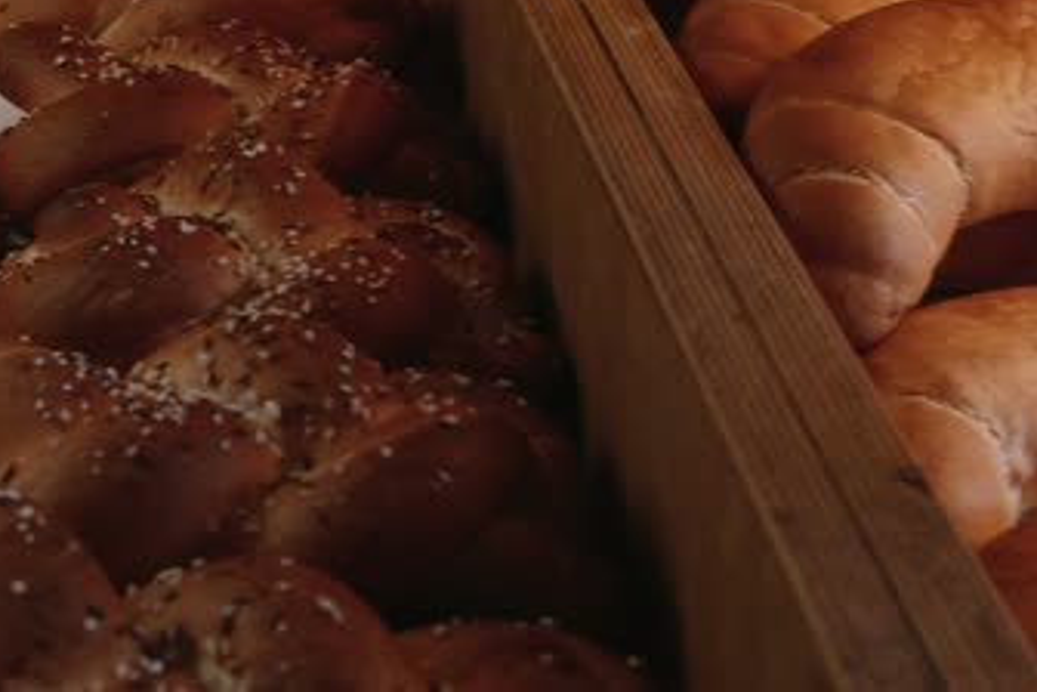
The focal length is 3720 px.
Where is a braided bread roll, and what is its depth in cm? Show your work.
Pixel: (260, 267)
Opposite edges: (13, 254), (507, 291)
Span in pixels = √((507 - 13)² + (291 - 254)²) = 495 px
Physical span ≈ 13.5 cm
Depth = focal length · physical span / span in pixels = 3720 · 13.5 / 495 = 101.5 cm
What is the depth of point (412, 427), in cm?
91.7
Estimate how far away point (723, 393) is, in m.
0.86
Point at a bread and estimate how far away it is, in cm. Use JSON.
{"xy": [294, 471], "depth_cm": 91.6}
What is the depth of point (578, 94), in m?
1.04
